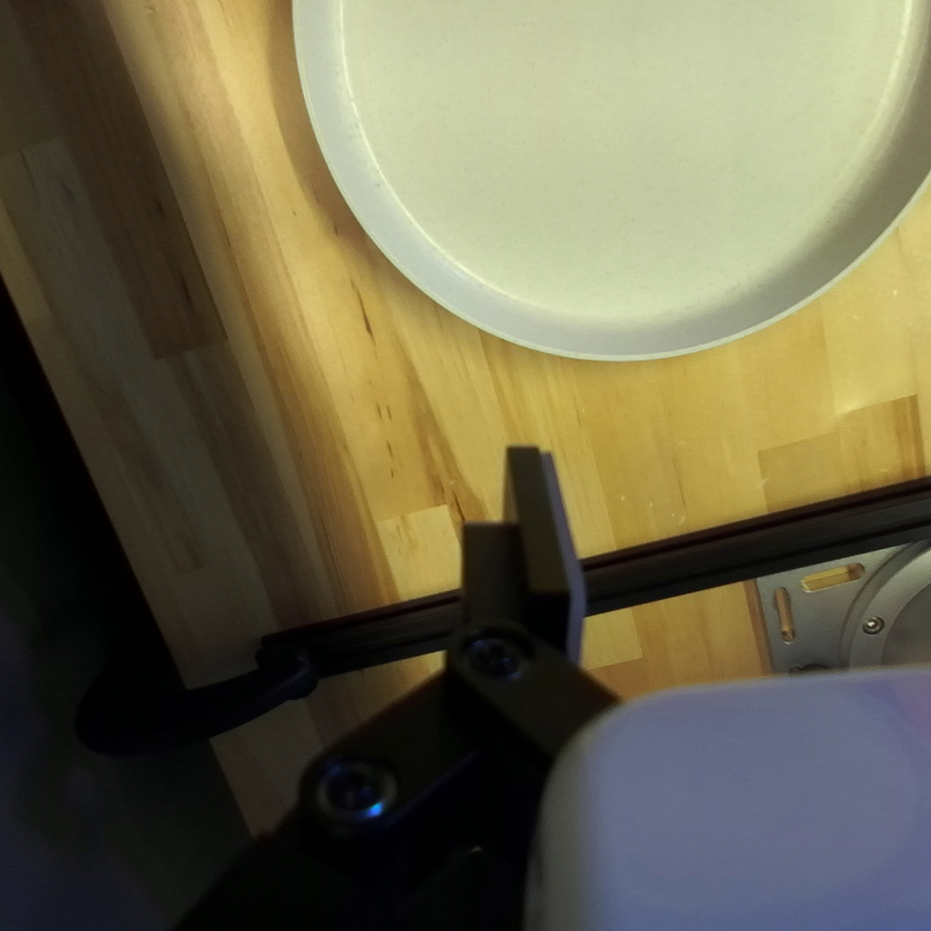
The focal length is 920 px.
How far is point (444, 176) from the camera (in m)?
0.363
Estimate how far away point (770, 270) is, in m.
0.371
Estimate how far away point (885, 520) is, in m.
0.409
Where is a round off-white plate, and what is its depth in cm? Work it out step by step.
Pixel: (626, 166)
Opposite edges: (335, 179), (926, 179)
Span in the image = 926 - 335 = 591 px
Real span ≈ 22.4 cm
Depth = focal length × real span / span in the image = 920 × 22.4 / 591 = 34.9 cm
